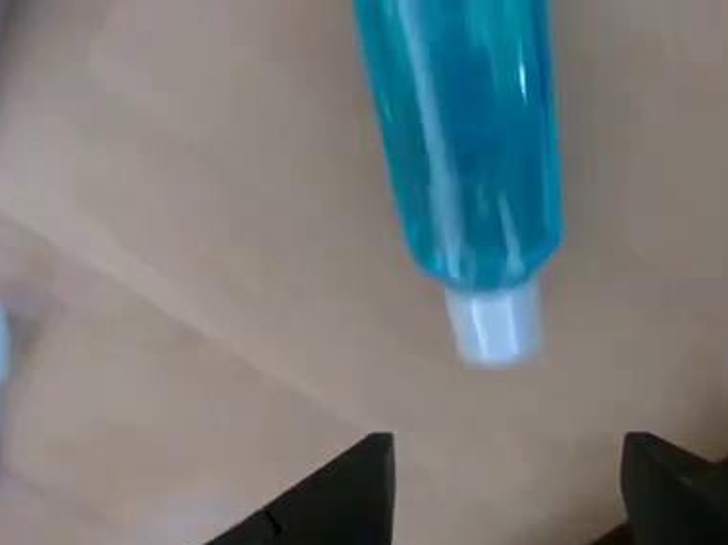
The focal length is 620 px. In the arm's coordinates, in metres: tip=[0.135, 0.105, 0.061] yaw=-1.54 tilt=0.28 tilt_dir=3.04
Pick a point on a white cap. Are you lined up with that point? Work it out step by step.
White cap: pixel (494, 316)
Spot straight below the gripper: (499, 281)
Offset right in the picture ≈ -0.001 m
Offset up in the picture ≈ -0.013 m
Picture right, in the arm's axes = (cos(yaw), sin(yaw)) = (cos(-1.54), sin(-1.54)) = (0.031, -1.000)
Picture up, in the arm's axes = (-sin(yaw), cos(yaw)) = (1.000, 0.031)
Move = offset right × picture right + offset up × picture up = -0.001 × (0.031, -1.000) + (-0.013) × (1.000, 0.031) = (-0.013, 0.001) m
Goal = tip + move = (0.135, 0.105) + (-0.013, 0.001) = (0.122, 0.106) m
Length of the move = √((-0.013)² + 0.001²) = 0.013 m
Lined up (within 0.02 m)? 0.013 < 0.02, so yes
